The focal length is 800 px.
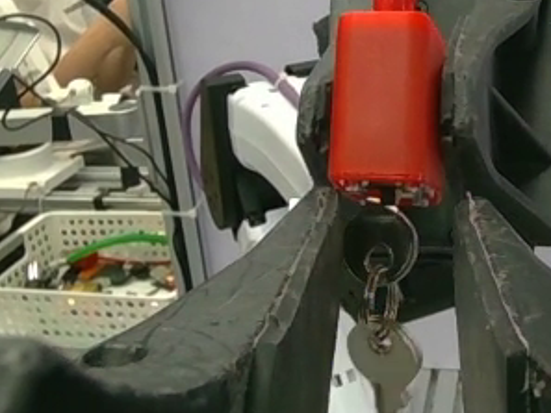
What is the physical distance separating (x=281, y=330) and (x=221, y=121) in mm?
466

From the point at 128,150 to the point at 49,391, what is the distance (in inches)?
31.43

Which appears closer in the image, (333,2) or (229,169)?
(333,2)

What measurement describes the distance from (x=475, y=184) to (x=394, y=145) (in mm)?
34

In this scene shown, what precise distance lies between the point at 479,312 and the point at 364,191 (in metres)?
0.05

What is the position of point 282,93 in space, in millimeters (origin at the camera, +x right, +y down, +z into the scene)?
(6, -73, 521)

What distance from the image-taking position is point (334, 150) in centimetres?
13.6

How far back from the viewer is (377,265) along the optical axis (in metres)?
0.15

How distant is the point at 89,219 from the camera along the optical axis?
1191 mm

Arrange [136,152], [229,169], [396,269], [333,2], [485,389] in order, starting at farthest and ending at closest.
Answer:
[136,152], [229,169], [333,2], [396,269], [485,389]

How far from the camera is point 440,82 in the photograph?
5.69 inches

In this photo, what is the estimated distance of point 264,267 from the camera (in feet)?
0.35

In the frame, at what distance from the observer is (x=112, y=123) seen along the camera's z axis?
0.82 metres

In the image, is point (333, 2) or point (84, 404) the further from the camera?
point (333, 2)

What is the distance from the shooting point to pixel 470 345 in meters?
0.11

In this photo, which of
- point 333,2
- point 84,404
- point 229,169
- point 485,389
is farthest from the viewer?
point 229,169

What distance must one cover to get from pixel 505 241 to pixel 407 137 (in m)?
0.03

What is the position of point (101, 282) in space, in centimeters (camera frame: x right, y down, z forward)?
(-22.6, 9.8, 114.0)

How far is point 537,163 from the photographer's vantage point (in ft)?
0.66

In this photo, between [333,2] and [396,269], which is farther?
[333,2]

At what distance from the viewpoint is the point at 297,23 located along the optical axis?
2.437ft

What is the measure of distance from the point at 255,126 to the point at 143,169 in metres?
0.34

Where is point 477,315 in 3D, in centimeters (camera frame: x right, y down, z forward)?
(2.6, 1.4, 10.2)
